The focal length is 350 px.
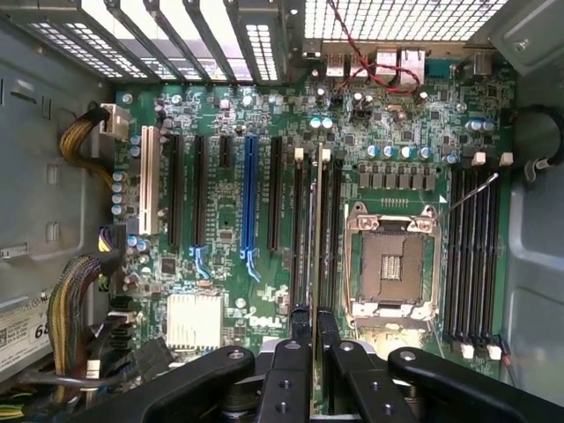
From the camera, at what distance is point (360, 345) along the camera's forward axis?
0.11 meters

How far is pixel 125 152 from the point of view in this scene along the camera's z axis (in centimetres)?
28.6

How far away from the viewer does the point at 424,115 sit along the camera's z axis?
27.4cm

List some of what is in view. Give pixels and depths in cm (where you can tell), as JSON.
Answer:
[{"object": "ram", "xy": [316, 238]}, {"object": "motherboard", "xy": [396, 132], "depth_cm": 27.5}]

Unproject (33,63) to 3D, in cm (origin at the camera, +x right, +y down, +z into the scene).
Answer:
(-15.0, -9.2, 20.7)

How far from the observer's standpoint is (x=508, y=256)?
27.0 centimetres

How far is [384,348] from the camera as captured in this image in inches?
11.02

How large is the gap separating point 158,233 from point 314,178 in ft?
0.45

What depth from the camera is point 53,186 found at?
0.23m

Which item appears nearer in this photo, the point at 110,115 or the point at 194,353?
the point at 110,115

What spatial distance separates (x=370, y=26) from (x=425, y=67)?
0.228ft

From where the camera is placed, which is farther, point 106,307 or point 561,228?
point 106,307

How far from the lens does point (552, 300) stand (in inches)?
8.85

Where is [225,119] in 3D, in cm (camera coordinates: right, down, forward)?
(-4.6, -7.8, 28.2)

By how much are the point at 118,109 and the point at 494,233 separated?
1.012 ft

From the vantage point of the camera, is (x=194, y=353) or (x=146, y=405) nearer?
(x=146, y=405)

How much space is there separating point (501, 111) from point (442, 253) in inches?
4.77

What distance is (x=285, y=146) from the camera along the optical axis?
28.0 cm
